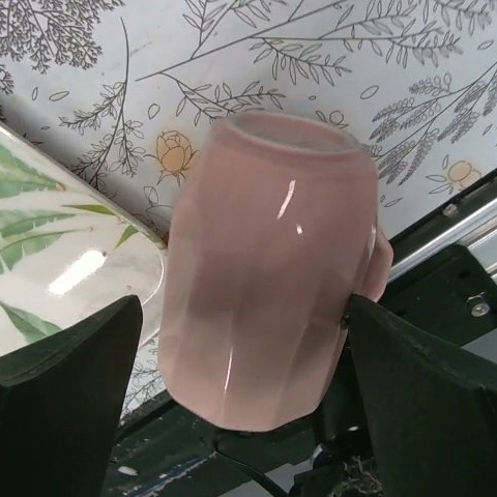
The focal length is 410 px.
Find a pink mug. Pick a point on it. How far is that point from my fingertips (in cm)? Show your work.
Where the fingertips would meet: pixel (243, 305), depth ≈ 14.9 cm
Pink mug: pixel (274, 240), depth ≈ 13.0 cm
Forward = object depth − fingertip depth = 13.0 − 14.9 = -1.9 cm
Right of the fingertips ≈ 1.0 cm
Down from the fingertips ≈ -2.3 cm
Straight-line distance = √(forward² + right² + down²) = √((-1.9)² + 1.0² + (-2.3)²) = 3.1 cm
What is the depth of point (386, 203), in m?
0.20
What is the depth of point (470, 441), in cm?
6.7
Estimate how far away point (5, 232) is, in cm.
19.9
